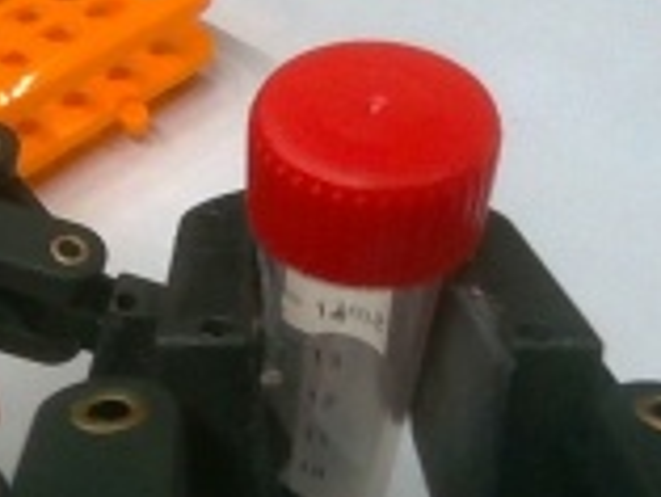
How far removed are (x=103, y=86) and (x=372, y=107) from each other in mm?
283

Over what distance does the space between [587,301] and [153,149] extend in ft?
0.551

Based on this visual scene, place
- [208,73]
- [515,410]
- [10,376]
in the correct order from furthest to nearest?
1. [208,73]
2. [10,376]
3. [515,410]

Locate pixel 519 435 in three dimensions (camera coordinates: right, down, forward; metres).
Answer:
(0.015, 0.015, 0.077)

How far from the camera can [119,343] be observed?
0.090 m

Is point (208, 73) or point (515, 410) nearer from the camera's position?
point (515, 410)

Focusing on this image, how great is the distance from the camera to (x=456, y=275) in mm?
84

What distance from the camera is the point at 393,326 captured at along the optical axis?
0.084 m

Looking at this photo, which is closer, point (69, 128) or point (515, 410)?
point (515, 410)

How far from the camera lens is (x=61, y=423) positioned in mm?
68

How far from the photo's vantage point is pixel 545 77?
14.63 inches

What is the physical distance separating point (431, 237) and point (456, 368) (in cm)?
1.3

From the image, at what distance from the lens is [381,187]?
0.074 metres

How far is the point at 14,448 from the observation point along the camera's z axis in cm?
26.1

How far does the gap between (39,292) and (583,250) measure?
21.9 cm

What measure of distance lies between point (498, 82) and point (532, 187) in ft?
0.203

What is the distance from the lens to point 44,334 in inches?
5.27

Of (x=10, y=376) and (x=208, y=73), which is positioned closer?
(x=10, y=376)

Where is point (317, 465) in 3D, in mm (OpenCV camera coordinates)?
(-2, 22, 96)

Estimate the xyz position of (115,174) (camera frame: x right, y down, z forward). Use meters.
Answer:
(-0.082, -0.028, 0.341)

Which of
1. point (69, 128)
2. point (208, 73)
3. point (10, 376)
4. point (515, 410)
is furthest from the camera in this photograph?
point (208, 73)

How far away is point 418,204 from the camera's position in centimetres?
7.5
